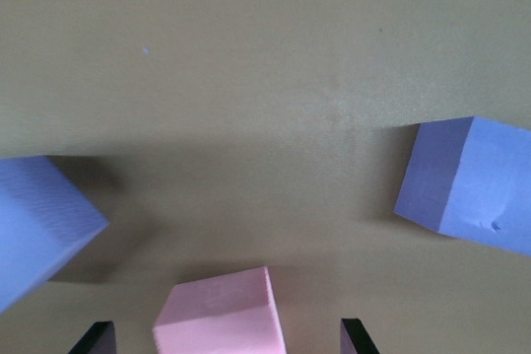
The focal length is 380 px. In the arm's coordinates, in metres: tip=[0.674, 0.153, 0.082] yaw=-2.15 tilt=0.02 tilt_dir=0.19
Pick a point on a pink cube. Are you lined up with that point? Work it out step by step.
Pink cube: at (217, 331)
Spot straight below the gripper: (237, 269)
Offset right in the image ≈ -0.008 m
Offset up in the image ≈ -0.016 m
Image right, in the arm's axes = (cos(yaw), sin(yaw)) = (cos(-2.15), sin(-2.15)) = (-0.547, -0.837)
Image up, in the arm's axes = (-sin(yaw), cos(yaw)) = (0.837, -0.547)
Move = offset right · image right + offset up · image up = -0.008 · (-0.547, -0.837) + (-0.016) · (0.837, -0.547) = (-0.009, 0.015) m
Target = tip + move = (0.674, 0.153) + (-0.009, 0.015) = (0.665, 0.168) m
Length of the move = √((-0.009)² + 0.015²) = 0.017 m
Lined up (within 0.02 m)? 0.017 < 0.02, so yes
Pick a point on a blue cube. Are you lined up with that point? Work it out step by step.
Blue cube: at (484, 181)
Spot straight below the gripper: (237, 269)
Offset right in the image ≈ 0.125 m
Offset up in the image ≈ 0.059 m
Image right, in the arm's axes = (cos(yaw), sin(yaw)) = (cos(-2.15), sin(-2.15)) = (-0.547, -0.837)
Image up, in the arm's axes = (-sin(yaw), cos(yaw)) = (0.837, -0.547)
Move = offset right · image right + offset up · image up = 0.125 · (-0.547, -0.837) + 0.059 · (0.837, -0.547) = (-0.019, -0.137) m
Target = tip + move = (0.674, 0.153) + (-0.019, -0.137) = (0.655, 0.016) m
Length of the move = √((-0.019)² + (-0.137)²) = 0.138 m
Lined up (within 0.02 m)? 0.138 ≥ 0.02, so no
